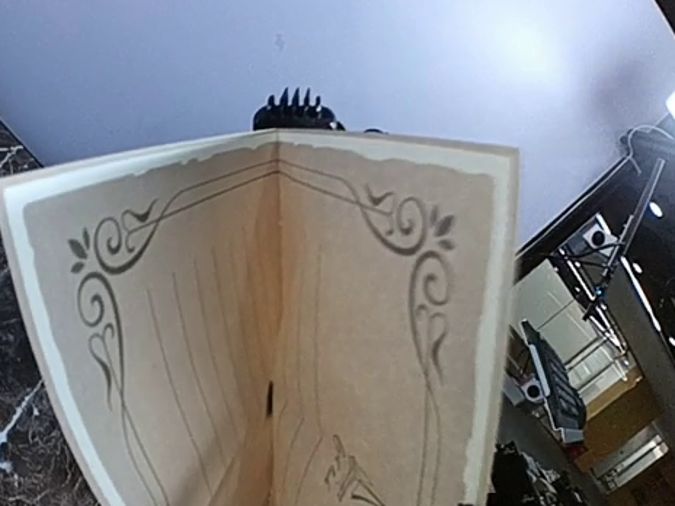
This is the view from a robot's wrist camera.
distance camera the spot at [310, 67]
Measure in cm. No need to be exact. It's 71 cm away.
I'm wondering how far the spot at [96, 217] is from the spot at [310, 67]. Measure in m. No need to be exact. Roughly 0.69 m.
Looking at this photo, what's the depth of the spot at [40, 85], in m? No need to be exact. Approximately 0.71 m.
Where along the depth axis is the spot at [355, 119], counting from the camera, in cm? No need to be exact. About 74 cm from the camera.
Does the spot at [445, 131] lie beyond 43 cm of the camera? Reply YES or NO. YES
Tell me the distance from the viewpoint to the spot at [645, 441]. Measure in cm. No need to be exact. Close to 499 cm.
